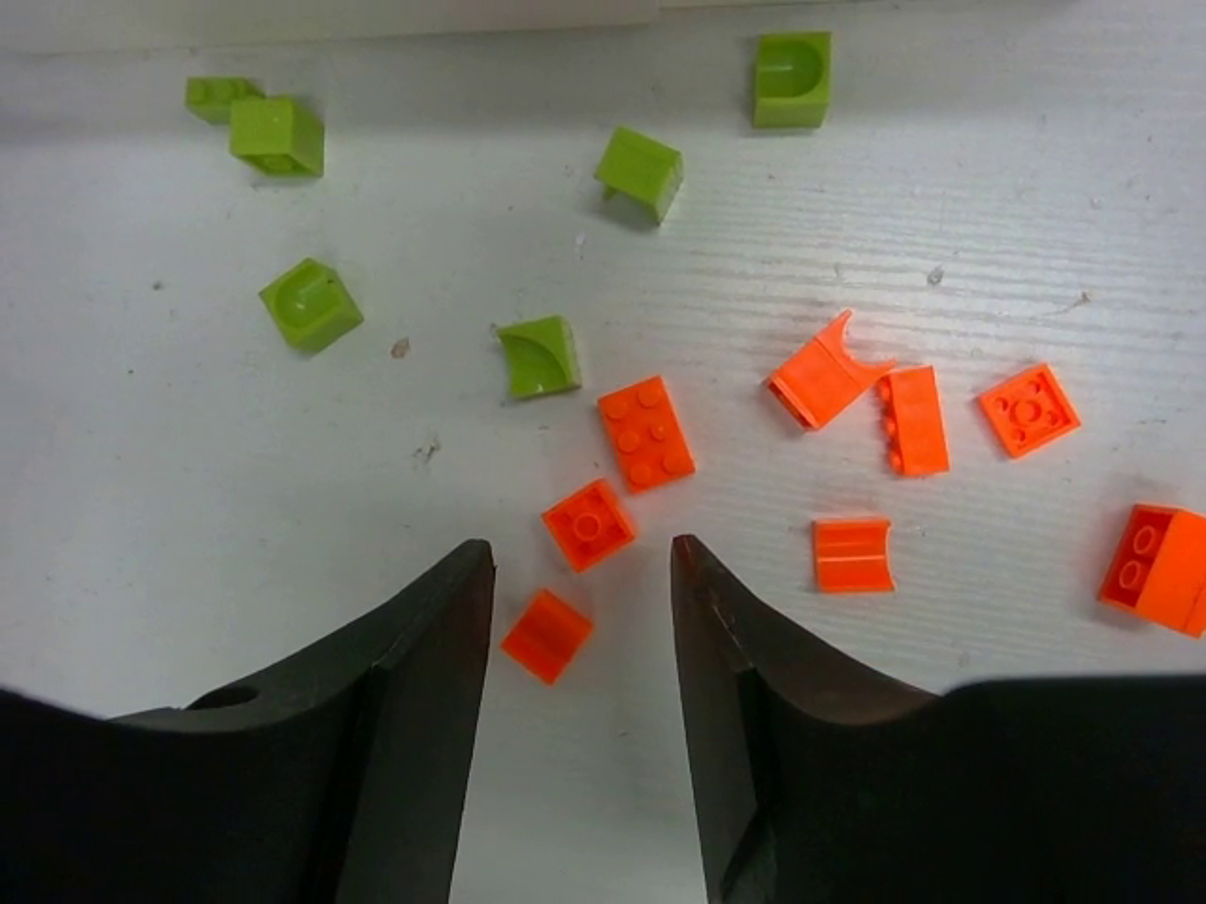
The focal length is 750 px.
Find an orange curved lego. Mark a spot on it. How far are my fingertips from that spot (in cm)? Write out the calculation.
Where the fingertips would meet: at (580, 553), depth ≈ 14.9 cm
Orange curved lego: at (818, 381), depth ≈ 15.9 cm
Ahead = object depth - fingertip depth = 15.9 - 14.9 = 1.0 cm
Right of the fingertips ≈ 5.1 cm
Down from the fingertips ≈ -3.5 cm
Distance = √(ahead² + right² + down²) = √(1.0² + 5.1² + (-3.5)²) = 6.3 cm
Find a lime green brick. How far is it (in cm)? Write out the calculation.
Location: (794, 61)
Edges: (754, 80), (830, 80)
Size in the image = 830 - 754 = 76 px
True size ≈ 1.7 cm
Depth = focal length × true size / size in the image = 750 × 1.7 / 76 = 16.8 cm
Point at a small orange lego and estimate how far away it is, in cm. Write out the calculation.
Location: (637, 413)
Edges: (628, 388), (663, 482)
Size in the image = √((663 - 628)² + (482 - 388)²) = 100 px
True size ≈ 2.3 cm
Depth = focal length × true size / size in the image = 750 × 2.3 / 100 = 17.2 cm
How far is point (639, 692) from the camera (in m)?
0.180
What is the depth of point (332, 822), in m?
0.062
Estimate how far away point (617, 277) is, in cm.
18.0
